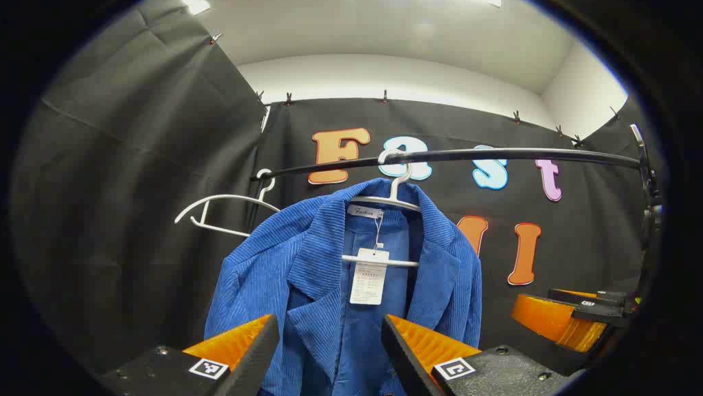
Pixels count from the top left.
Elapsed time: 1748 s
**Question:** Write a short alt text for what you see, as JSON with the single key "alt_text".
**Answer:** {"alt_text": "A blue corduroy jacket on a white hanger, hung from a rail in front of a black backdrop with colorful letters."}

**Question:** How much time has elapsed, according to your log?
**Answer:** 1748 s

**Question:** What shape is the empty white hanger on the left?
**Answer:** It is roughly triangular, with a curved hook on top.

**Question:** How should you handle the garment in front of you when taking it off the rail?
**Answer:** Lift the hanger's hook clear first.

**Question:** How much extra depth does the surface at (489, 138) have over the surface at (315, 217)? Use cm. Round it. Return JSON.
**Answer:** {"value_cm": 62}

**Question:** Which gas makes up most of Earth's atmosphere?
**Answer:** Nitrogen

